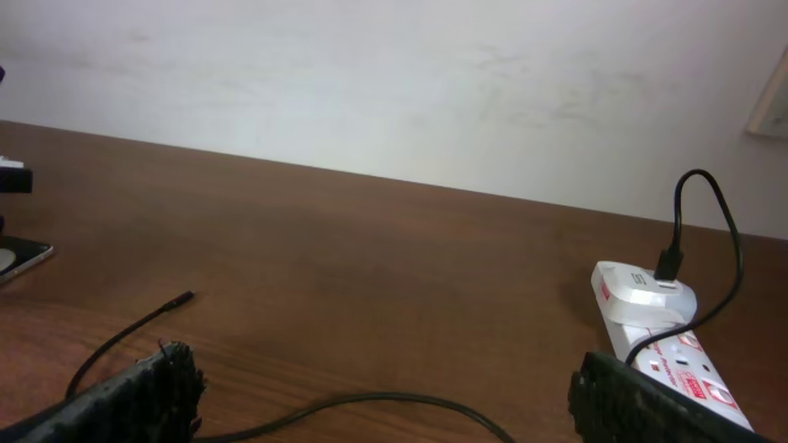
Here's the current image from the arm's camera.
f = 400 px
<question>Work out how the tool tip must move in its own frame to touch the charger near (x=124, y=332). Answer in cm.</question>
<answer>left by 21.6, down by 14.5, forward by 18.0</answer>
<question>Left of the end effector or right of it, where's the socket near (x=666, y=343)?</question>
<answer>right</answer>
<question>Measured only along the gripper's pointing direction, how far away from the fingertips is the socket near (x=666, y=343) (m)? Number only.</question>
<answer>0.177</answer>
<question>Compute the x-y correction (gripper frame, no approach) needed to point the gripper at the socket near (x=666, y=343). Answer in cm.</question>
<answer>right by 22.0, down by 15.1</answer>
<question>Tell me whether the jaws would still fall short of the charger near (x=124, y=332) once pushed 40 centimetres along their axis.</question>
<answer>No</answer>
